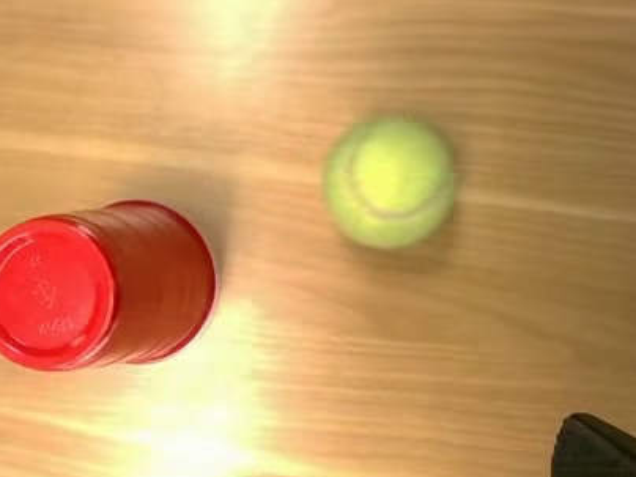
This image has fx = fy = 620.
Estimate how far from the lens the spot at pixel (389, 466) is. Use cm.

approx. 34.1 cm

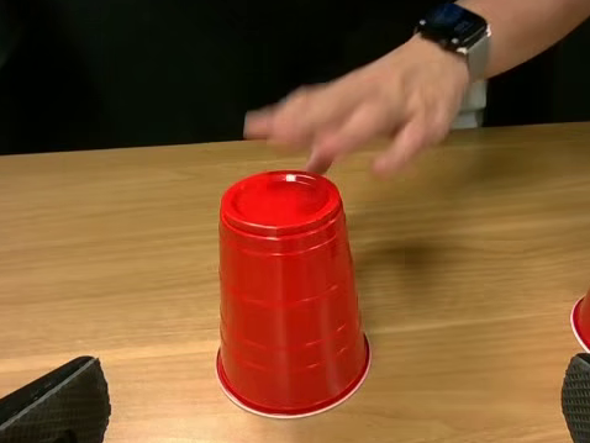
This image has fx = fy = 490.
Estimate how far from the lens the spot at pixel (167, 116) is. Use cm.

approx. 64.2 cm

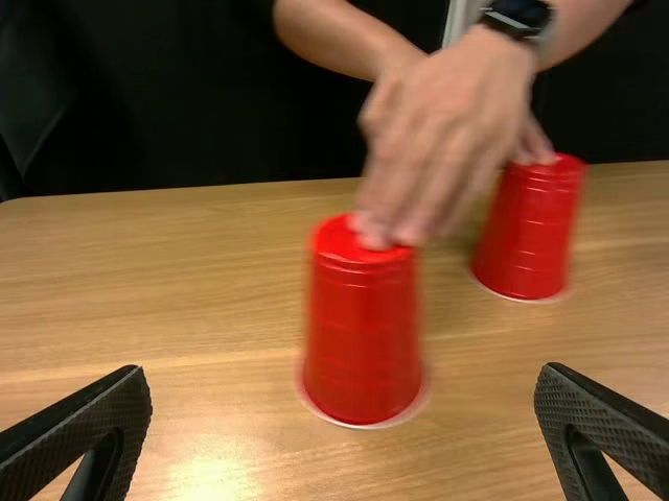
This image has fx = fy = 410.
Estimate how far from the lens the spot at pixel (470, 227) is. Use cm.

approx. 48.2 cm

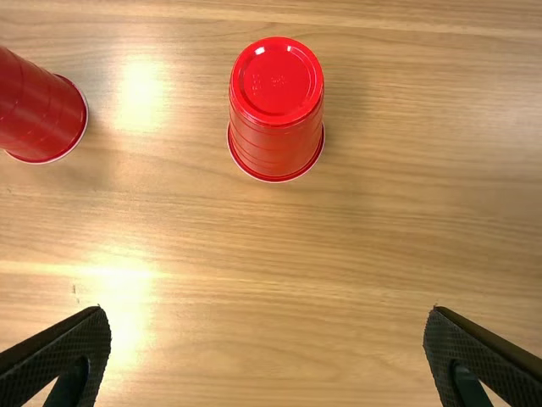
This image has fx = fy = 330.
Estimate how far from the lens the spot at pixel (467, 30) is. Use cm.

approx. 33.9 cm

